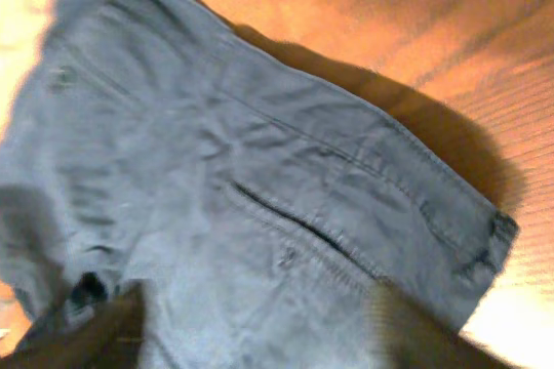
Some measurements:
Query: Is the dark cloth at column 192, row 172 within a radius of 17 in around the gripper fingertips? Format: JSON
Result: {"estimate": true}
